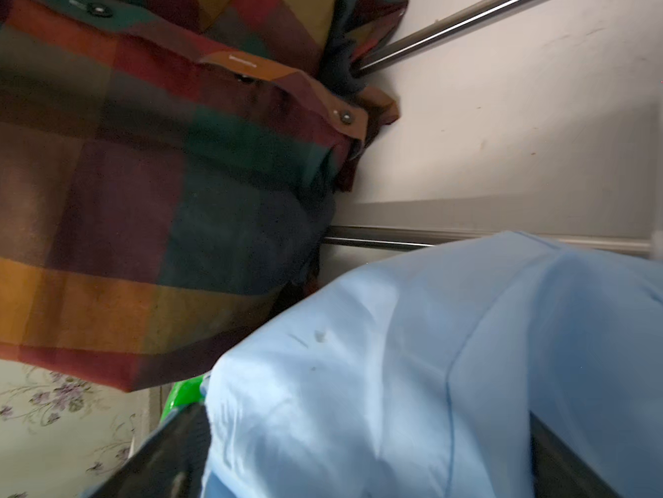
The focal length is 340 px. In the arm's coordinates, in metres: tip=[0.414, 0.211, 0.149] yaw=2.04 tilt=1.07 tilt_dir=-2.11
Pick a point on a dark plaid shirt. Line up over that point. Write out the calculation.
Dark plaid shirt: at (50, 168)
Going straight down, the gripper lands at: (525, 400)
Error right in the picture ~ -0.136 m
Error up in the picture ~ 0.099 m
Picture right, in the arm's axes = (cos(yaw), sin(yaw)) = (cos(2.04), sin(2.04)) = (-0.452, 0.892)
Picture up, in the arm's axes = (-sin(yaw), cos(yaw)) = (-0.892, -0.452)
Move = error right * picture right + error up * picture up = -0.136 * (-0.452, 0.892) + 0.099 * (-0.892, -0.452) = (-0.027, -0.166) m
Goal = tip + move = (0.414, 0.211) + (-0.027, -0.166) = (0.387, 0.045) m
Distance to move = sqrt((-0.027)**2 + (-0.166)**2) = 0.168 m
Lined up before moving (within 0.02 m)? 0.168 >= 0.02, so no
